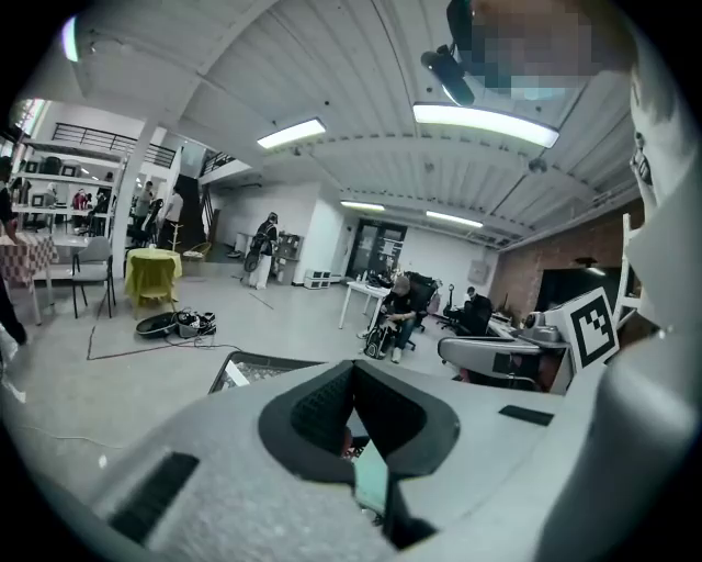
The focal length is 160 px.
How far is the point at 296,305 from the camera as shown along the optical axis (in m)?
3.037

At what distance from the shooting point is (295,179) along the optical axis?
4.011 metres

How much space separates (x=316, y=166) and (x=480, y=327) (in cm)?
435.9

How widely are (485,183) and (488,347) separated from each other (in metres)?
3.255

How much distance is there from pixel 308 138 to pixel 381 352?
11.380 feet

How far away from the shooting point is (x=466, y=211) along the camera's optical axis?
313.9cm

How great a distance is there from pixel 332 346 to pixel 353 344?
33.8 centimetres

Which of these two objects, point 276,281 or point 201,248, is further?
point 276,281

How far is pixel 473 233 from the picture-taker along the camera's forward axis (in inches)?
156.38

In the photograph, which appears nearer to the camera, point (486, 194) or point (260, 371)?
point (260, 371)

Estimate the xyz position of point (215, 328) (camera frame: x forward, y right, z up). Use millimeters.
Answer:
(1481, -1486, -536)

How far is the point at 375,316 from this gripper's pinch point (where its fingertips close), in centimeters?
225.6

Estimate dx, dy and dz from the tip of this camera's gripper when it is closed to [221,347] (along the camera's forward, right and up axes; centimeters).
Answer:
(120.8, -128.8, -61.1)

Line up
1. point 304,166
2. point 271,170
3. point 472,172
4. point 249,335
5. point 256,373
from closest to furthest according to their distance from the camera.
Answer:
point 256,373, point 249,335, point 472,172, point 304,166, point 271,170

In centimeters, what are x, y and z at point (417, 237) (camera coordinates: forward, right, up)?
(500.1, 211.9, 135.8)

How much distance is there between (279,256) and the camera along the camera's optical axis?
4039mm

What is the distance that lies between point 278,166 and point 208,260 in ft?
8.946

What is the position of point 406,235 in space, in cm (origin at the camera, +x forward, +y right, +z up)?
(512.3, 179.4, 144.9)

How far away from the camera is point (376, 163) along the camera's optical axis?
259.6cm

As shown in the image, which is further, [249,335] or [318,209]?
[318,209]

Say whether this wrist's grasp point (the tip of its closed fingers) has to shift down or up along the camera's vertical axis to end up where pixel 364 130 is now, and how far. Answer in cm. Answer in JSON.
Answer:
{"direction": "up", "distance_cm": 213.4}

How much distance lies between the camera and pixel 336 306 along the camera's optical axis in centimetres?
360.6

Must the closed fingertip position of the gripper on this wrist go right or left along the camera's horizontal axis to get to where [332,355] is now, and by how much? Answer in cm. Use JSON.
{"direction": "left", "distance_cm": 22.4}

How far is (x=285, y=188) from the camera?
4.318m

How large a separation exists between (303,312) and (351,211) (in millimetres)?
4001

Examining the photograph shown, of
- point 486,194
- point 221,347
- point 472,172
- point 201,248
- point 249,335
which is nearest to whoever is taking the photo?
point 221,347

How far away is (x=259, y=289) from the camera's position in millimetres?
3232
